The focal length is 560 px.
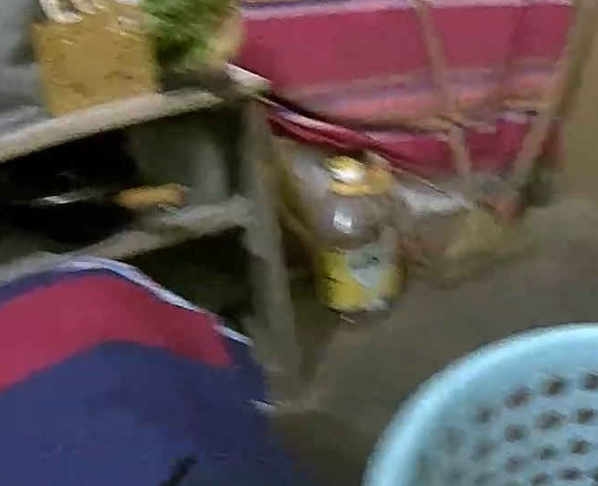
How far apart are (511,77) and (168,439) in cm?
138.2

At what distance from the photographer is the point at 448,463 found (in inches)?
9.42

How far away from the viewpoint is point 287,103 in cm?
120.6

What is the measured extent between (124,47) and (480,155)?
98.8 centimetres

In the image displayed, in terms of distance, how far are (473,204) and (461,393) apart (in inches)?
46.61

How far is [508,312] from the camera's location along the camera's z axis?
1.13 meters

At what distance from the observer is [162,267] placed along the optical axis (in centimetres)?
101.3

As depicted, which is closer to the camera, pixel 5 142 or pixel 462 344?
pixel 5 142

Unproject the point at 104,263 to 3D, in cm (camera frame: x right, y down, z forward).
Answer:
(-16.3, 1.3, 44.9)

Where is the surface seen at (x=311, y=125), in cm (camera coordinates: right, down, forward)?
(2.2, -26.1, 123.4)

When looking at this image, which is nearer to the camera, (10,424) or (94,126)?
(10,424)

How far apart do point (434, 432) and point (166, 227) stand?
651mm

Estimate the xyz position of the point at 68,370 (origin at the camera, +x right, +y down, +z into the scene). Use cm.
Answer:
(-13.1, 6.6, 29.0)

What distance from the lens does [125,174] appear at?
814 millimetres

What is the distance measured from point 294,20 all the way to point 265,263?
581 mm

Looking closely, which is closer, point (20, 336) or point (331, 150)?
point (20, 336)

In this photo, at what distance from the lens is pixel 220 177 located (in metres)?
0.82

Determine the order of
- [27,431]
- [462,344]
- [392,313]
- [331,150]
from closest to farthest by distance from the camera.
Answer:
[27,431] → [462,344] → [392,313] → [331,150]

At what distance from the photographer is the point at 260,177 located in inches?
31.57

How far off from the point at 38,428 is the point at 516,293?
3.690 feet

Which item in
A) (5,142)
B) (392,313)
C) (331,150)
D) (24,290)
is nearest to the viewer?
(24,290)

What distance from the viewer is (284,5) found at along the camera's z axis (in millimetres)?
1124

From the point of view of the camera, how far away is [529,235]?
1.42 m
